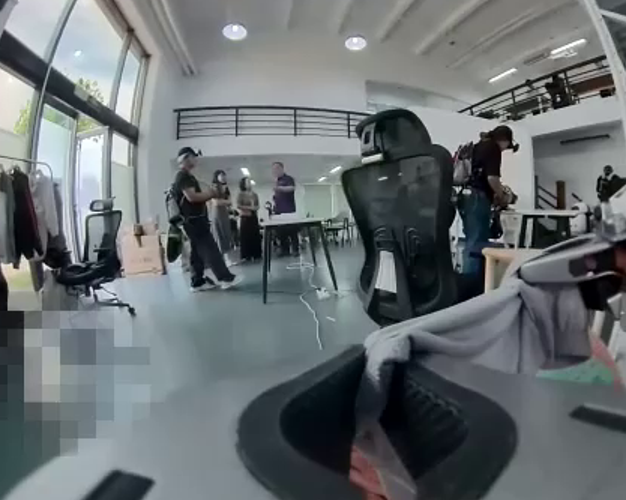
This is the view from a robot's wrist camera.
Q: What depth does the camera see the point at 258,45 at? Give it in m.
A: ~4.719 m
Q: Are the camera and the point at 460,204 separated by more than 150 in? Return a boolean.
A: false
